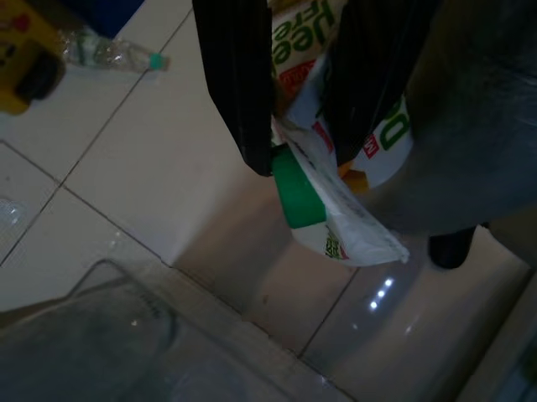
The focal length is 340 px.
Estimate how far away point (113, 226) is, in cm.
64.3
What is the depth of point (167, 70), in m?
0.68
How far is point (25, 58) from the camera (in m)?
0.62
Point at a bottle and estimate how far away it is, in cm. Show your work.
Pixel: (86, 49)
Endpoints: (61, 44), (164, 59)
Size in the image = sqrt((164 - 61)^2 + (59 - 44)^2) = 104 px
Real size: about 19.7 cm
Distance = focal length * real size / size in the image = 340 * 19.7 / 104 = 64.4 cm
